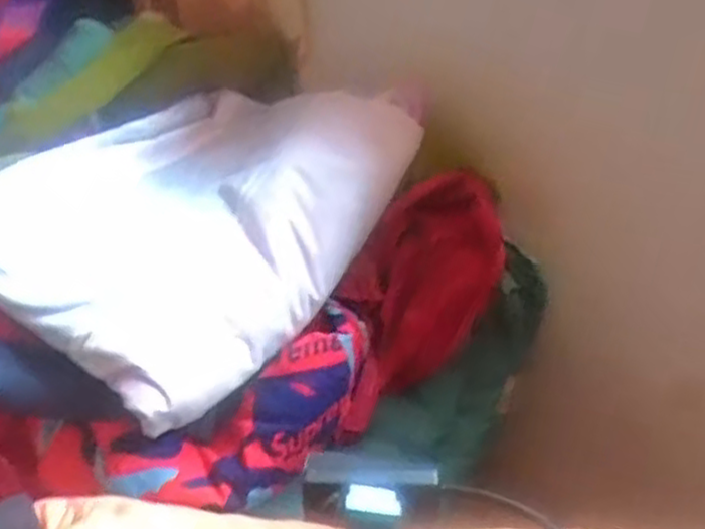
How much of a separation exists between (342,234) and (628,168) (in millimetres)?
282

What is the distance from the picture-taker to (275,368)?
650 millimetres

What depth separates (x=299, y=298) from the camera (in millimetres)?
673

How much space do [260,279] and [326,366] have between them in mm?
95

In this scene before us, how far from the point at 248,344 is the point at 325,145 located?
214 mm

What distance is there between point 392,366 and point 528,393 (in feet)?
0.553

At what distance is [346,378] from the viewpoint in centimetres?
66.0

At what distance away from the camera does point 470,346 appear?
78.6cm

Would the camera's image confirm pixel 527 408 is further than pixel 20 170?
Yes

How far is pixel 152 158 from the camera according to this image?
0.857m

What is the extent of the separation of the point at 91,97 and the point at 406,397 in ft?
1.505

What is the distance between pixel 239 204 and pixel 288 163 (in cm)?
6.1

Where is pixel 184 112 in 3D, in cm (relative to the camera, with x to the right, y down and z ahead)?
(-19.2, -17.4, 88.2)

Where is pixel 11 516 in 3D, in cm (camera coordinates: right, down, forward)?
(-14.6, 10.8, 33.0)

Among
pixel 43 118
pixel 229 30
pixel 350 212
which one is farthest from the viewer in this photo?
pixel 229 30

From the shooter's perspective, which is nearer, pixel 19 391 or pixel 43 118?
pixel 19 391

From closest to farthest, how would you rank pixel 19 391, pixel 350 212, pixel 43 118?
pixel 19 391, pixel 350 212, pixel 43 118

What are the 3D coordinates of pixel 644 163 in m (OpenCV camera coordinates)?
(0.263, -0.091, 0.700)

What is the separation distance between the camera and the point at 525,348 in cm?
80.0

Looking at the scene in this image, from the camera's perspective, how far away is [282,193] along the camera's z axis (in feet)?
2.316

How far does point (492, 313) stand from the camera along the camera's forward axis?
2.522ft

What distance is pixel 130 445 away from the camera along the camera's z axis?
646mm
